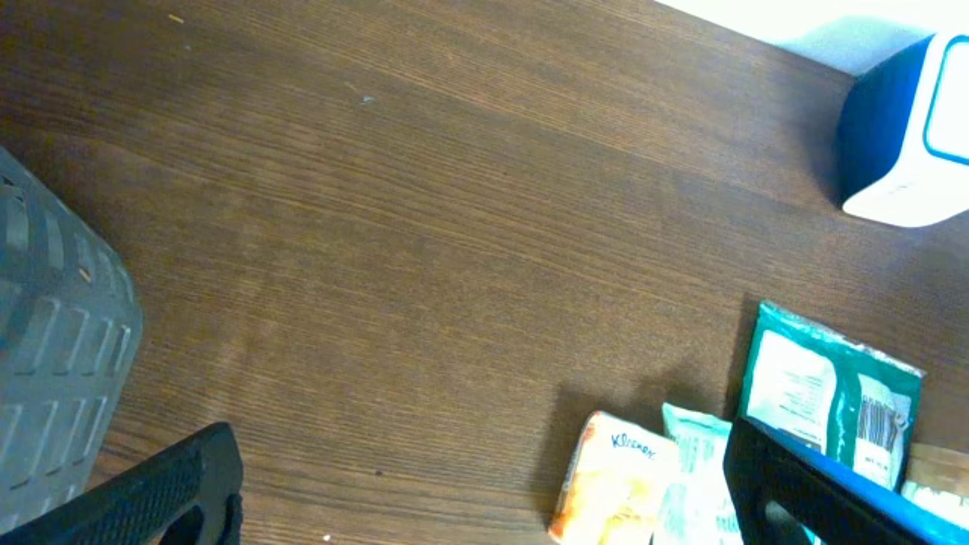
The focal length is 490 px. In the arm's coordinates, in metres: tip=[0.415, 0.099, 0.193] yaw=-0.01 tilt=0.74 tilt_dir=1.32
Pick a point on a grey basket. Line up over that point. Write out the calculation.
Grey basket: at (71, 323)
Spot straight below the gripper: (409, 418)
Offset right in the picture ≈ -0.136 m
Offset up in the picture ≈ 0.037 m
Picture right, in the arm's axes = (cos(yaw), sin(yaw)) = (cos(-0.01), sin(-0.01)) = (1.000, -0.010)
Picture up, in the arm's axes = (-sin(yaw), cos(yaw)) = (0.010, 1.000)
Move = offset right × picture right + offset up × picture up = -0.136 × (1.000, -0.010) + 0.037 × (0.010, 1.000) = (-0.136, 0.038) m
New position = tip + move = (0.415, 0.099) + (-0.136, 0.038) = (0.279, 0.137) m
Length of the move = √((-0.136)² + 0.038²) = 0.141 m
Lined up already (within 0.02 m)? 0.141 ≥ 0.02, so no
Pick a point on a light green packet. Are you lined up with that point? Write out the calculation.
Light green packet: at (828, 391)
Spot straight below the gripper: (409, 418)
Offset right in the picture ≈ 0.290 m
Offset up in the picture ≈ 0.020 m
Picture right, in the arm's axes = (cos(yaw), sin(yaw)) = (cos(-0.01), sin(-0.01)) = (1.000, -0.010)
Picture up, in the arm's axes = (-sin(yaw), cos(yaw)) = (0.010, 1.000)
Move = offset right × picture right + offset up × picture up = 0.290 × (1.000, -0.010) + 0.020 × (0.010, 1.000) = (0.290, 0.017) m
New position = tip + move = (0.415, 0.099) + (0.290, 0.017) = (0.705, 0.116) m
Length of the move = √(0.290² + 0.017²) = 0.290 m
Lined up (within 0.02 m)? 0.290 ≥ 0.02, so no
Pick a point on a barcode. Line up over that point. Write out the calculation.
Barcode: at (880, 421)
Spot straight below the gripper: (409, 418)
Offset right in the picture ≈ 0.327 m
Offset up in the picture ≈ 0.000 m
Picture right, in the arm's axes = (cos(yaw), sin(yaw)) = (cos(-0.01), sin(-0.01)) = (1.000, -0.010)
Picture up, in the arm's axes = (-sin(yaw), cos(yaw)) = (0.010, 1.000)
Move = offset right × picture right + offset up × picture up = 0.327 × (1.000, -0.010) + 0.000 × (0.010, 1.000) = (0.327, -0.003) m
New position = tip + move = (0.415, 0.099) + (0.327, -0.003) = (0.742, 0.096) m
Length of the move = √(0.327² + (-0.003)²) = 0.327 m
Lined up already (within 0.02 m)? 0.327 ≥ 0.02, so no
